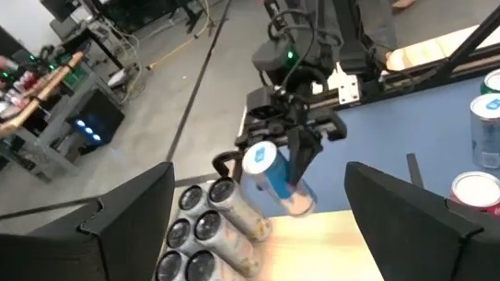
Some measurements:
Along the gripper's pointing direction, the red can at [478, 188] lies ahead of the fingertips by 246 mm.
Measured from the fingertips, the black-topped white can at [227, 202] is 425 mm away.
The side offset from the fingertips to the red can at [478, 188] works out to 320 mm to the right.
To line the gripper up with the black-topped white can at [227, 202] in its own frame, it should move 18 mm to the left and 250 mm down.
